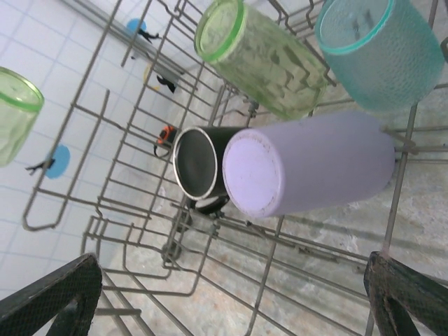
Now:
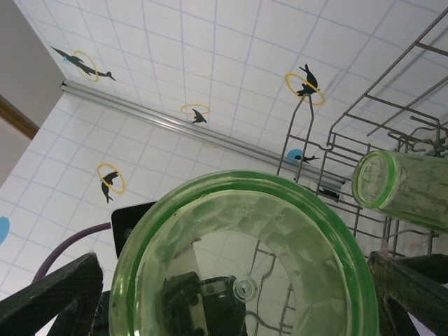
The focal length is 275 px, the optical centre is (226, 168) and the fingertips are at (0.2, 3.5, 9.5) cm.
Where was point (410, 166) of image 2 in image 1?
[256, 19]
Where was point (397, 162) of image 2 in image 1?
[247, 8]
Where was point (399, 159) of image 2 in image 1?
[248, 7]
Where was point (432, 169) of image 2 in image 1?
[273, 31]
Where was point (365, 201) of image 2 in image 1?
[207, 48]
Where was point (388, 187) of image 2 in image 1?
[234, 31]
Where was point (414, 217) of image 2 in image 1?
[246, 78]
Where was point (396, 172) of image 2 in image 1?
[244, 16]
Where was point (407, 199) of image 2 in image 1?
[245, 53]
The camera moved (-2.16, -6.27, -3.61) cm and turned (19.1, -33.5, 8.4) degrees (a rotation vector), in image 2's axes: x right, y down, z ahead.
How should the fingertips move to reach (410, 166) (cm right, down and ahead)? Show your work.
In image 1: (256, 19)
Lens distortion: small
Corrected for the turn = (256, 19) rotated by (-19.1, 33.5, -8.4) degrees = (415, 88)
Parallax in y = 88 - 166 = -78 px
Pixels from centre = 88 - 168 = -80 px
Depth = (focal length * move down - pixels from centre * move ahead) / parallax = (275 * (-6.27) - (-80) * (-3.61)) / (-78) = (-1724.25 - 288.8) / (-78) = -2013.05 / (-78) = 25.8 cm
Right of the camera ≈ 17.5 cm
Down from the camera ≈ -0.1 cm
Offset = (right, down, depth) - fingertips = (17.5, -0.1, 25.8) - (0.2, 3.5, 9.5) = (17.3, -3.6, 16.3) cm
Between the fingers? no
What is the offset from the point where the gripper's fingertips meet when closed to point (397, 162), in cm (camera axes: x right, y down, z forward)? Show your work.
In image 1: (247, 8)
Lens distortion: small
Corrected for the turn = (247, 8) rotated by (-19.1, 33.5, -8.4) degrees = (401, 82)
Parallax in y = 82 - 162 = -80 px
Pixels from centre = 82 - 168 = -86 px
Depth = (focal length * move down - pixels from centre * move ahead) / parallax = (275 * (-6.27) - (-86) * (-3.61)) / (-80) = (-1724.25 - 310.46) / (-80) = -2034.71 / (-80) = 25.4 cm
Right of the camera ≈ 16.0 cm
Down from the camera ≈ -0.5 cm
Offset = (right, down, depth) - fingertips = (16.0, -0.5, 25.4) - (0.2, 3.5, 9.5) = (15.8, -4.0, 15.9) cm
Between the fingers? no
